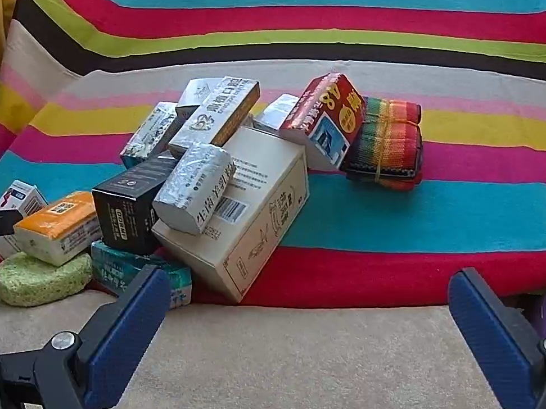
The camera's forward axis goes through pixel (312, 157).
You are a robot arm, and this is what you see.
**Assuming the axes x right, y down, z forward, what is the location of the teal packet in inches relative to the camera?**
-4.5, 2.3, 7.0

